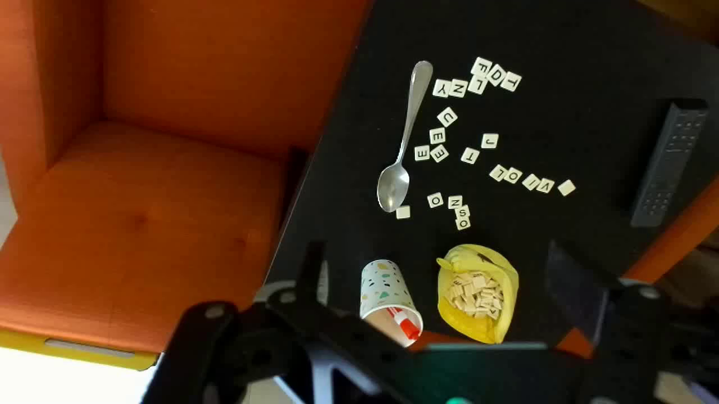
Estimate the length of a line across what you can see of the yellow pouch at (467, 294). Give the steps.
Actual size ≈ 11.3 cm
Edges: (438, 294), (516, 294)
Size in the image = 516 - 438 = 78 px
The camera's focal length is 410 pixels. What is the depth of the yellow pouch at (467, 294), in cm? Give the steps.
Depth = focal length × actual size / size in the image = 410 × 11.3 / 78 = 59.4 cm
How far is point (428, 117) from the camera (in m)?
0.510
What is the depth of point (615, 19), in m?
0.465
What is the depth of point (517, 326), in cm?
72.8
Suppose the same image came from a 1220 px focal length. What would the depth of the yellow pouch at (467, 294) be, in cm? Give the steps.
Depth = focal length × actual size / size in the image = 1220 × 11.3 / 78 = 176.7 cm
